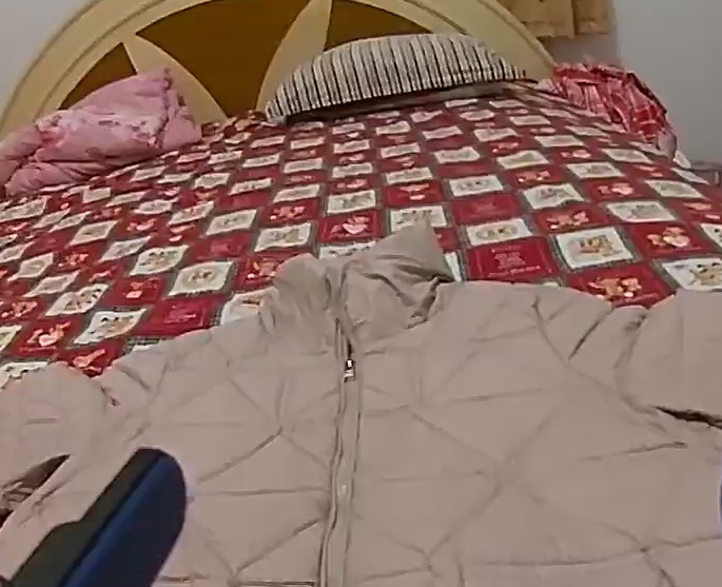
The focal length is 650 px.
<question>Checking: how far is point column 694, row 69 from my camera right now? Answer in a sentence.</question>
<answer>Point column 694, row 69 lies at roughly 188.3 centimetres from the camera.</answer>
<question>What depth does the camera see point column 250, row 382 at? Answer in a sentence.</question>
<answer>Point column 250, row 382 sits 54.7 centimetres from the camera.</answer>
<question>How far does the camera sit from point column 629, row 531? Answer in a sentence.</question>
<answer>From where the picture was taken, point column 629, row 531 is about 31.5 centimetres away.</answer>
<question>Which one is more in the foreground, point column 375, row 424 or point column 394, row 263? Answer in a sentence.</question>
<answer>Between point column 394, row 263 and point column 375, row 424, the nearer to the camera turns out to be point column 375, row 424.</answer>
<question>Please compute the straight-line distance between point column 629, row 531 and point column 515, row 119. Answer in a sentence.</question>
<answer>The real-world distance between point column 629, row 531 and point column 515, row 119 is approximately 112.8 centimetres.</answer>
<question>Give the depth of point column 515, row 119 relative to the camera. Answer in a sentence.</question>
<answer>The estimated depth of point column 515, row 119 from the camera is 131.0 centimetres.</answer>
